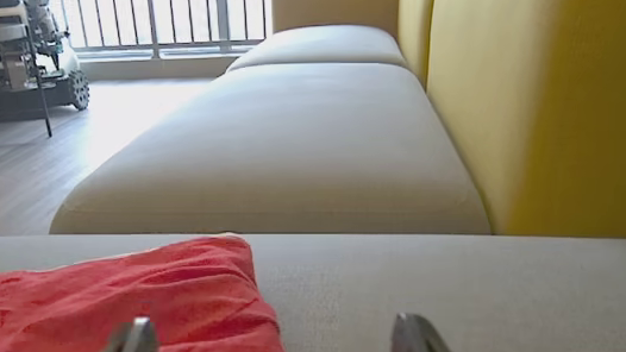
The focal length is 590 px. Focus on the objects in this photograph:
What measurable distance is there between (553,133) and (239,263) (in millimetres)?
434

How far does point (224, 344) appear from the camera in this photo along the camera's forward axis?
279mm

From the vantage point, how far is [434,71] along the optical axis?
1.43 metres

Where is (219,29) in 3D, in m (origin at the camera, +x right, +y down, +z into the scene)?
(-0.640, -0.976, 4.176)

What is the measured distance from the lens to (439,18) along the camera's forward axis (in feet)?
4.83

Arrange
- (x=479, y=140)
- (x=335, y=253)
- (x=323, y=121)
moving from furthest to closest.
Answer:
(x=323, y=121) → (x=479, y=140) → (x=335, y=253)

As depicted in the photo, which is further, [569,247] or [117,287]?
[569,247]

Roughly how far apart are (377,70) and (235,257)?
4.132 feet

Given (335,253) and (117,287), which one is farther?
(335,253)

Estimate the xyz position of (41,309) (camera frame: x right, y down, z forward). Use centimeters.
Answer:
(-15.3, 7.4, 31.3)

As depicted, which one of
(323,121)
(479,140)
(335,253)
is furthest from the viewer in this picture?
(323,121)

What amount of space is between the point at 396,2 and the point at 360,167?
2.24 m

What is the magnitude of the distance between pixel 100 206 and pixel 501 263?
51.2 centimetres

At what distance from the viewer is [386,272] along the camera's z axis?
17.02 inches

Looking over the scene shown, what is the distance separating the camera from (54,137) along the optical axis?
2.61 m

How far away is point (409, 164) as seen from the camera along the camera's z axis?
0.82 meters

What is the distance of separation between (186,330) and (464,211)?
0.52 m

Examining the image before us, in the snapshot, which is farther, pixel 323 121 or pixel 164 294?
pixel 323 121

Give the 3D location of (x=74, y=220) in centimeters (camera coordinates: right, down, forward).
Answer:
(-31.0, 5.6, 74.5)

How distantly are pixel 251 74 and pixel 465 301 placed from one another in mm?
1262

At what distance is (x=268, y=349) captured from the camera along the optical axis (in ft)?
0.94

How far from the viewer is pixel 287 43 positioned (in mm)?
2294

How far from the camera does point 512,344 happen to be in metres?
0.34
